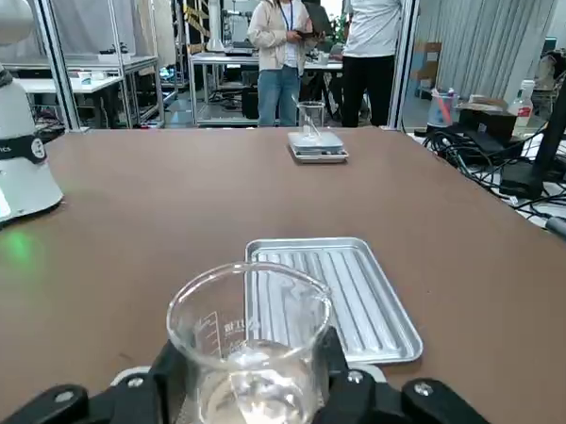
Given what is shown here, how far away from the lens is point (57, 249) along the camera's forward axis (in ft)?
1.918

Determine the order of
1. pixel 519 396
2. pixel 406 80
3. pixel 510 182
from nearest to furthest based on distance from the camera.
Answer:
pixel 519 396 → pixel 510 182 → pixel 406 80

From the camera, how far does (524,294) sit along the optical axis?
0.513 meters

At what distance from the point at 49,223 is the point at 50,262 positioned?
0.139 m

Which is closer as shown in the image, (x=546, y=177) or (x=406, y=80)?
(x=546, y=177)

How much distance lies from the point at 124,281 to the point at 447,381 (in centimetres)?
42.6

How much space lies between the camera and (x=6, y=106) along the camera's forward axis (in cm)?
59.0

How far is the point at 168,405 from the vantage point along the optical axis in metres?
0.112

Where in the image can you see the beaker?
[249, 348]

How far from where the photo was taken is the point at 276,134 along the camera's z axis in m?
1.255

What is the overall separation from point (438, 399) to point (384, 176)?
86.0cm

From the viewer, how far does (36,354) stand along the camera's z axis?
1.297ft

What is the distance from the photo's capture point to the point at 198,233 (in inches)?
25.21

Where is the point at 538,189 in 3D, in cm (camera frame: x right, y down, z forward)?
(57.5, -5.0, 82.5)

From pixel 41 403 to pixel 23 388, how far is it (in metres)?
0.350

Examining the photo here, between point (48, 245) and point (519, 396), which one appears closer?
point (519, 396)

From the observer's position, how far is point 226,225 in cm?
66.8

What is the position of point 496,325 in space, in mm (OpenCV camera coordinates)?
(267, 142, 457)
